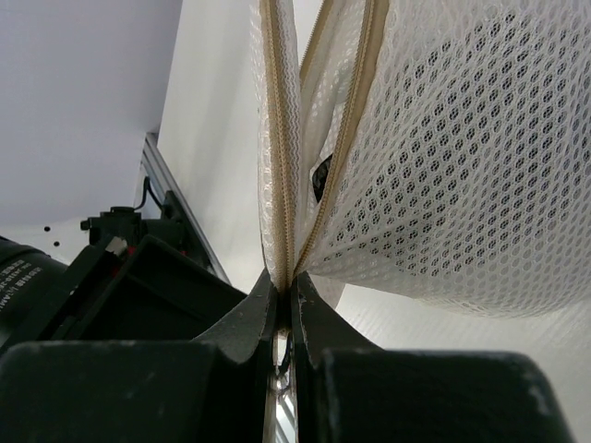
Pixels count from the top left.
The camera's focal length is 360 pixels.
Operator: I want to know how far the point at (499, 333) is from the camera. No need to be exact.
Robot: Approx. 21 cm
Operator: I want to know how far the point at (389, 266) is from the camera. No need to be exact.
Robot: Approx. 17 cm
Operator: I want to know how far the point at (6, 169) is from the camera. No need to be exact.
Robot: Approx. 69 cm
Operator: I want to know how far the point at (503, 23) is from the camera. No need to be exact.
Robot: Approx. 17 cm
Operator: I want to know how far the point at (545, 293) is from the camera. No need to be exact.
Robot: Approx. 18 cm
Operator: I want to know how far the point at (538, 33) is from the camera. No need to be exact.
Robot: Approx. 17 cm
